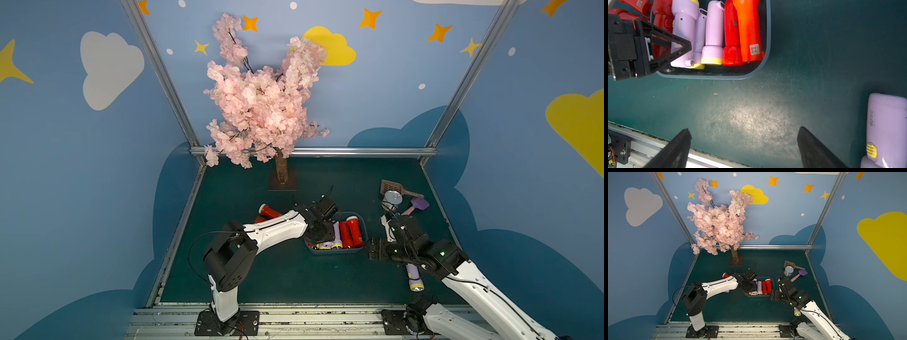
Q: Quick one: fingertip distance to the blue-grey storage box @ [768, 22]? A rough figure will do. Tell me briefly.
A: The fingertips are 15 centimeters from the blue-grey storage box @ [768, 22].
